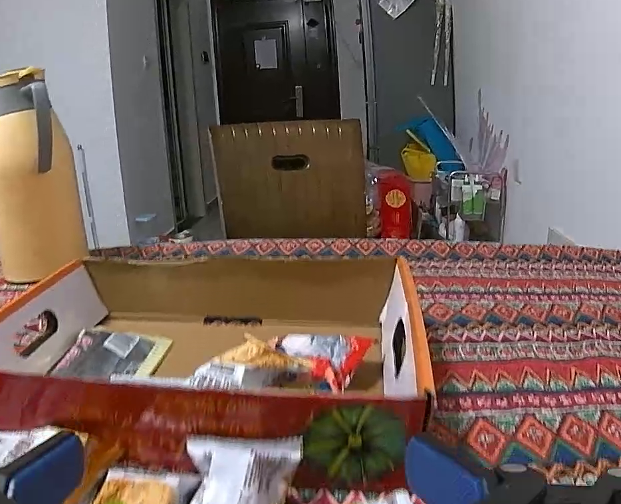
Query: What's the camera depth reading for the point at x=159, y=240?
1: 1.2 m
2: 0.7 m
3: 3.2 m
4: 1.9 m
Result: 3
Query: i need the depth for the point at x=117, y=55
1: 5.4 m
2: 1.3 m
3: 2.7 m
Result: 3
Query: Let me know whether the point at x=515, y=125 is farther from the camera than 3 m.
1: Yes
2: No
Result: 2
Query: Find the depth of the point at x=289, y=26.
1: 4.5 m
2: 2.4 m
Result: 1
Query: The point at x=556, y=81 is how far from the point at x=532, y=30? A rough figure will do.
Result: 0.3 m
Query: If I'm looking through this camera, how far away is the point at x=532, y=30?
1: 2.7 m
2: 1.5 m
3: 4.7 m
4: 8.1 m
Result: 2
